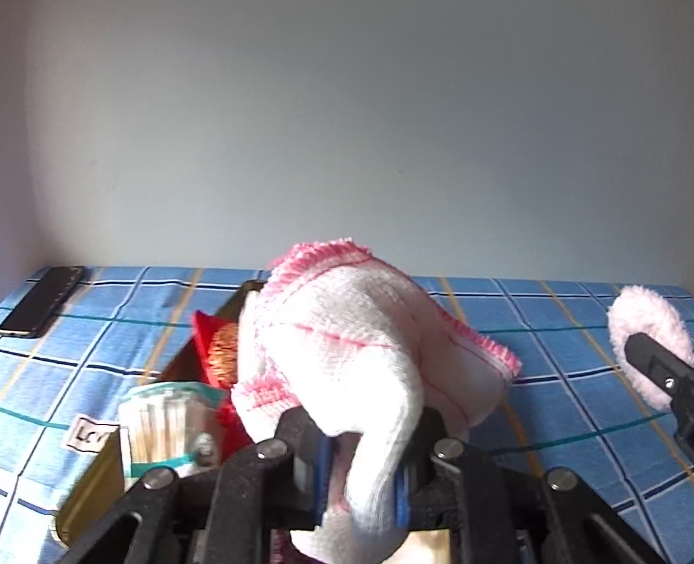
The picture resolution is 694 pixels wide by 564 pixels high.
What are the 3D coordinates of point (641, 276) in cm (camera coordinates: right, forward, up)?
(52.7, 51.0, 1.1)

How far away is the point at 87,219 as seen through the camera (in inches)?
16.37

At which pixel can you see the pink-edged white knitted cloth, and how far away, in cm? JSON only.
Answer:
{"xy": [354, 349], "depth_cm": 9.3}

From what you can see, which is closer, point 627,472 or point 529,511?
point 529,511

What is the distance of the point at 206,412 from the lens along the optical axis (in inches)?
7.45

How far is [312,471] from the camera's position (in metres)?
0.08

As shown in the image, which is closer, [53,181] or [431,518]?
[431,518]

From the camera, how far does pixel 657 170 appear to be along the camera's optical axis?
16.42 inches

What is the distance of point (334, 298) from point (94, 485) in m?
0.19

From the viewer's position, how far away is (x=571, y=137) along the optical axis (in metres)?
0.40

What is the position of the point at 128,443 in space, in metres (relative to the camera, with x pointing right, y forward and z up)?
(-0.121, 0.163, -0.088)

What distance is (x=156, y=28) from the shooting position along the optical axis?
1.028 ft

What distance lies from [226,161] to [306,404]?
38.2 cm

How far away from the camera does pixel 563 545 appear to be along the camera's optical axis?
45 mm

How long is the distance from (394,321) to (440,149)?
35.5 centimetres

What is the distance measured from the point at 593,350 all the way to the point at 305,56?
0.46m

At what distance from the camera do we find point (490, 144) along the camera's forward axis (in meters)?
0.41

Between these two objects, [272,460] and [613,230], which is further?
[613,230]
